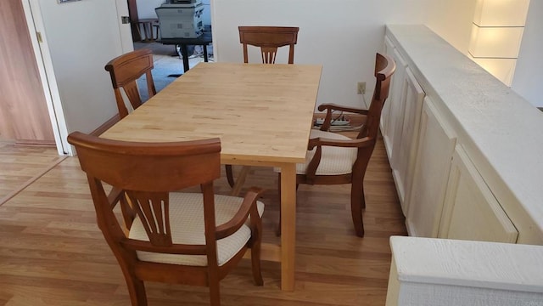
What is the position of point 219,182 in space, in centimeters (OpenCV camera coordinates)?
(-37, 21, 287)

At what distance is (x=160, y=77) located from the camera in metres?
5.64

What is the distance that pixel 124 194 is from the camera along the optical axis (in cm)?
149

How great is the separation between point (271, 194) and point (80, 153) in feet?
5.43

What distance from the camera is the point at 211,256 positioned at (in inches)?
51.6

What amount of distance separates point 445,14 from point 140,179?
3218 mm

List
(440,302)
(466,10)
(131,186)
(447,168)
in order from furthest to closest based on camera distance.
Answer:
(466,10), (447,168), (131,186), (440,302)

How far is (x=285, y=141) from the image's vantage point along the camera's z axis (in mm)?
1601

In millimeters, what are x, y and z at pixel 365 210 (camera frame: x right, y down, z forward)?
(576, 352, 2498)

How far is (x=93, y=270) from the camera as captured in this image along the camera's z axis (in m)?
2.04

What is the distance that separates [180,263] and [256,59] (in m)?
2.74

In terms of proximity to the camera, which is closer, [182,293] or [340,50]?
[182,293]

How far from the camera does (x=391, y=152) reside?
282 centimetres

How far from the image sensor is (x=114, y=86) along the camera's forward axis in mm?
2062

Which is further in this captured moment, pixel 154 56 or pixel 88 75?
pixel 154 56

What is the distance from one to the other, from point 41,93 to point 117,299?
6.86 feet

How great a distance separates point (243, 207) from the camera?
4.62ft

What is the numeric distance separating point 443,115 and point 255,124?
30.4 inches

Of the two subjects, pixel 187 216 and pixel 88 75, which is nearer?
pixel 187 216

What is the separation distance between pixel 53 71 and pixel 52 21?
1.18 ft

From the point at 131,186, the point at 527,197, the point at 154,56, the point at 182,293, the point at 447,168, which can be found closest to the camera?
the point at 527,197

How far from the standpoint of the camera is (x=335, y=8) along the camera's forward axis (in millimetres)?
3549

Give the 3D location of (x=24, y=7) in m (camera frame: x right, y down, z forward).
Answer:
(-1.74, -1.02, 2.86)
